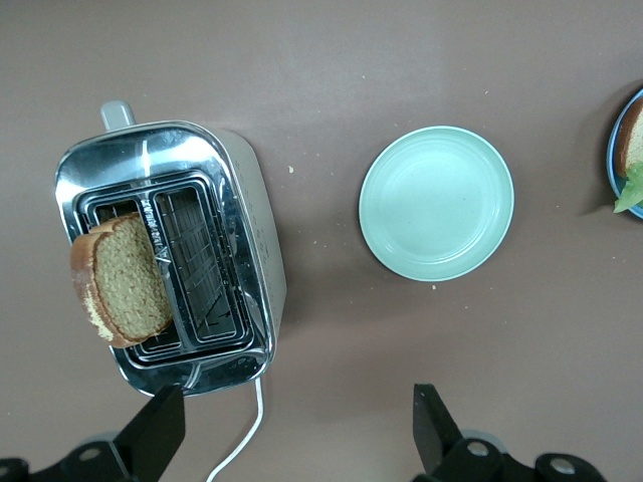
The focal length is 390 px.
Q: With axes x right, y down, z forward, give the vector in cm that goes from the camera to the toaster.
A: (-10.9, -5.5, 31.8)
Q: Hey, could you tell me where the bread slice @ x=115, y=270 sits relative to the gripper camera? Give me x, y, z in cm, with the axes defined as x right, y down, z forward.
A: (-16.8, 2.0, 30.9)
